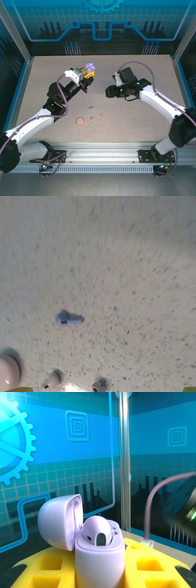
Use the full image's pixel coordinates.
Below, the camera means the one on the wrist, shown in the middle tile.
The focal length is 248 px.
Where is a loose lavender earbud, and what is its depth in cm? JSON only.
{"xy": [69, 319], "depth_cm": 28.6}
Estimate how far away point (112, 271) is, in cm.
27.3
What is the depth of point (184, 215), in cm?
24.5
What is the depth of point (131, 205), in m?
0.268
